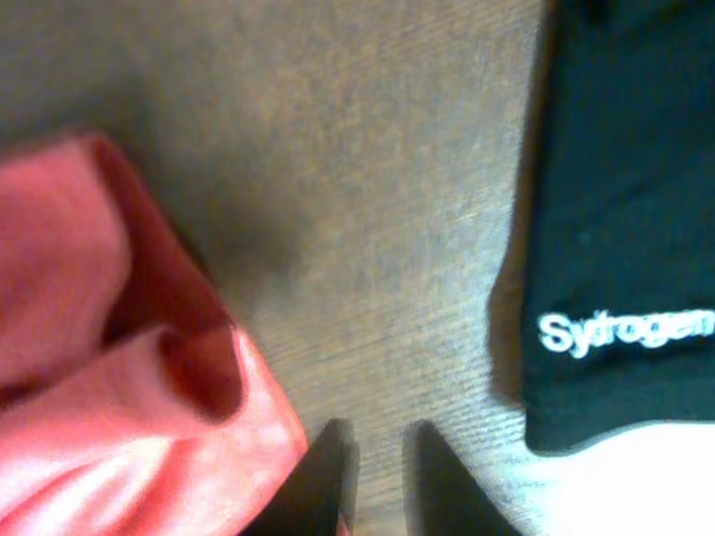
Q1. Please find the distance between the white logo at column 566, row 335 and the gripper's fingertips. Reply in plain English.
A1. The gap from the gripper tips to the white logo at column 566, row 335 is around 5.9 centimetres.

